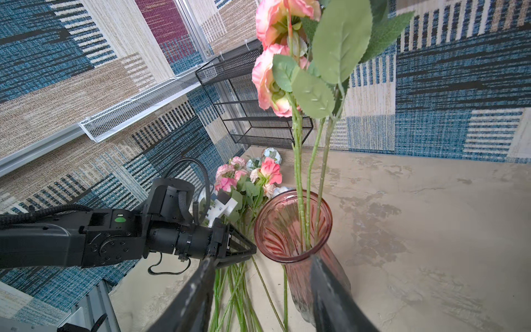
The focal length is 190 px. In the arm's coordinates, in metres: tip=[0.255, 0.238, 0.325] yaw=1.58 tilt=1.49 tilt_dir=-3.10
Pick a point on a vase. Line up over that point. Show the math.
Vase: at (277, 227)
Going straight down, the gripper lands: below the image
Gap right in the image ≈ -0.020 m
Gap up in the image ≈ 0.125 m
Image right, in the arm's axes = (cos(yaw), sin(yaw)) = (cos(1.58), sin(1.58)) = (-0.009, 1.000)
Image up, in the arm's axes = (-sin(yaw), cos(yaw)) = (-1.000, -0.009)
Move = gap right × image right + gap up × image up = -0.020 × (-0.009, 1.000) + 0.125 × (-1.000, -0.009) = (-0.125, -0.021) m
Goal = tip + move = (0.255, 0.238) + (-0.125, -0.021) = (0.130, 0.217) m
Distance to move = √((-0.125)² + (-0.021)²) = 0.127 m
Lined up already (within 0.02 m)? 0.127 ≥ 0.02, so no
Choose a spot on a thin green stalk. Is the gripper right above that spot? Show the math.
Thin green stalk: at (266, 289)
Going straight down, the gripper lands: below the image
Gap right in the image ≈ -0.105 m
Gap up in the image ≈ 0.149 m
Image right, in the arm's axes = (cos(yaw), sin(yaw)) = (cos(1.58), sin(1.58)) = (-0.009, 1.000)
Image up, in the arm's axes = (-sin(yaw), cos(yaw)) = (-1.000, -0.009)
Move = gap right × image right + gap up × image up = -0.105 × (-0.009, 1.000) + 0.149 × (-1.000, -0.009) = (-0.148, -0.106) m
Goal = tip + move = (0.255, 0.238) + (-0.148, -0.106) = (0.107, 0.132) m
Distance to move = √((-0.148)² + (-0.106)²) = 0.182 m
Lined up (within 0.02 m)? 0.182 ≥ 0.02, so no
